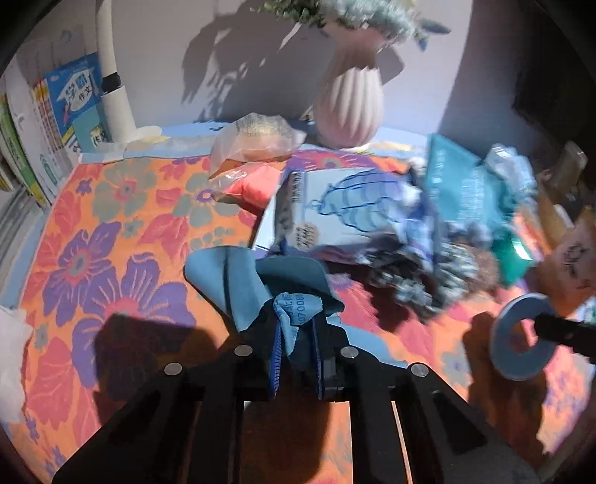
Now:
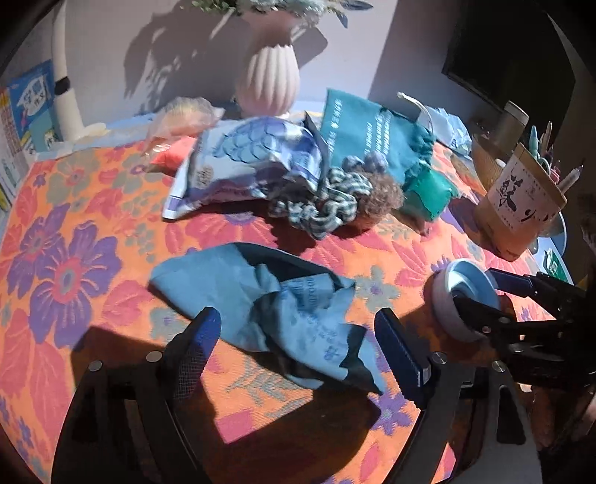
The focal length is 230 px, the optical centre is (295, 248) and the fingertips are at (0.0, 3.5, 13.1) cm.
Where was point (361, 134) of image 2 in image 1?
[459, 192]
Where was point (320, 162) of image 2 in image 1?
[432, 233]
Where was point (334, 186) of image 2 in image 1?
[445, 266]
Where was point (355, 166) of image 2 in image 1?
[456, 236]
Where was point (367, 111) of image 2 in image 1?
[465, 164]
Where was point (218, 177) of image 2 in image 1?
[326, 242]
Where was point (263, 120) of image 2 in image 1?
[376, 176]
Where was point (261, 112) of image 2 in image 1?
[343, 141]
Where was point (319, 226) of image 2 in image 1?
[430, 315]
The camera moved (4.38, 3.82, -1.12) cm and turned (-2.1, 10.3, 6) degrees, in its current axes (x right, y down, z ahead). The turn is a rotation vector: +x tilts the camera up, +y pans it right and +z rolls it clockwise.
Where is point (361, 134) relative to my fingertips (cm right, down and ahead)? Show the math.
In image 1: (459, 192)
Lens distortion: significant, but it mostly cancels in the depth
Corrected for the turn = (459, 192) rotated by (2.1, -10.3, -6) degrees = (398, 176)
Shift in y = 176 − 134 = 42 px
Pixels from centre = 176 − 248 = -72 px
Depth = (focal length × move down − pixels from centre × move ahead) / shift = (230 × 3.82 − (-72) × (-1.12)) / 42 = (878.6 − 80.64) / 42 = 797.96 / 42 = 19.0 cm
Right of the camera ≈ 6.1 cm
Down from the camera ≈ -10.7 cm
Offset = (right, down, depth) − fingertips = (6.1, -10.7, 19.0) − (0.0, 3.5, 13.1) = (6.1, -14.2, 5.9) cm
If I closed now, would that point be between the fingertips? no
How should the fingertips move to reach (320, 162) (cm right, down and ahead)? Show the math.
In image 1: (432, 233)
Lens distortion: too large to triangulate
Depth by eye ≈ 15.2 cm
Right of the camera ≈ 1.7 cm
Down from the camera ≈ -6.1 cm
Offset = (right, down, depth) − fingertips = (1.7, -6.1, 15.2) − (0.0, 3.5, 13.1) = (1.7, -9.6, 2.1) cm
If I closed now, would that point be between the fingertips? no
